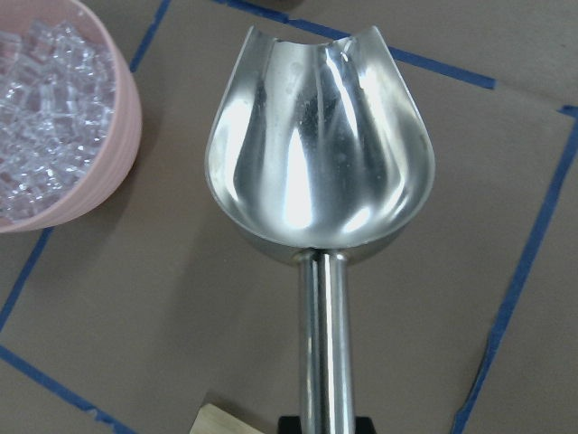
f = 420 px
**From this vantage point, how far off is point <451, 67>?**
Looks like 36.0 cm.

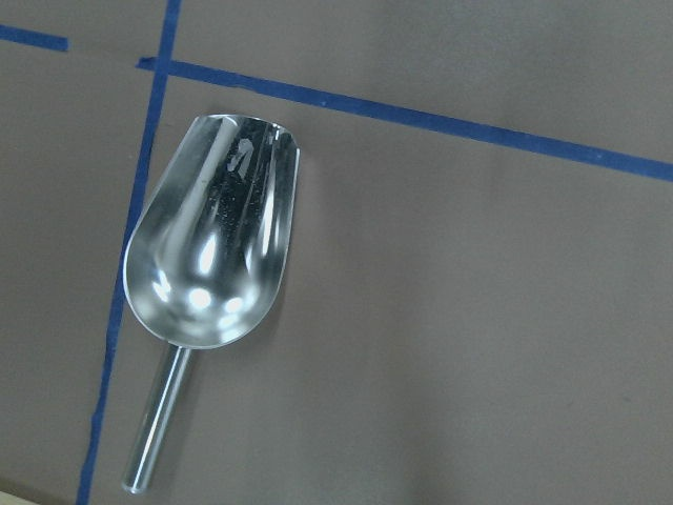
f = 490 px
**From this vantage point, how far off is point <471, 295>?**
Looks like 31.1 cm.

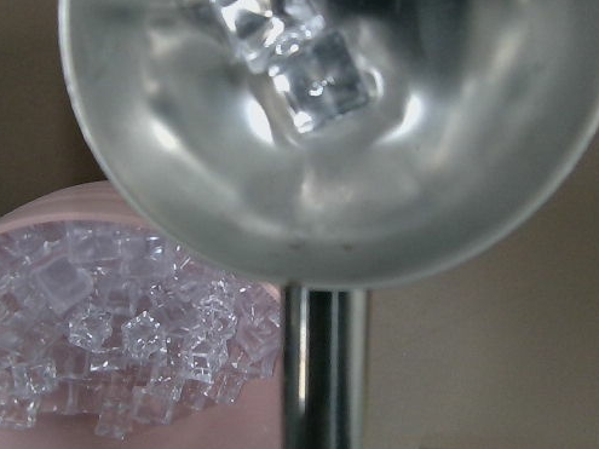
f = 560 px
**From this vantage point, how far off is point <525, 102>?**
Looks like 14.3 cm.

